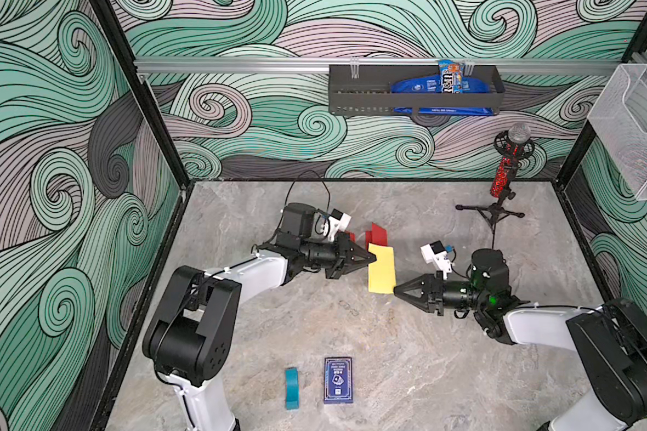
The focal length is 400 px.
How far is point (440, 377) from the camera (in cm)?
85.7
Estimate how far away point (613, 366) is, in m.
0.47
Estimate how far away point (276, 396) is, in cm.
83.4
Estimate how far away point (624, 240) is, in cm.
100.2
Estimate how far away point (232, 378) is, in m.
0.86
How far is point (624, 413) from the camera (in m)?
0.47
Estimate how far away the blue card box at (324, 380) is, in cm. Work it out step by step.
Edge pixels: (323, 404), (324, 357)
Actual span ~ 9.3 cm
Apparent span = sqrt((324 - 323)**2 + (404 - 357)**2) = 47 px
Depth = focal length * actual span / apparent span = 400 * 9.3 / 47 = 79.1 cm
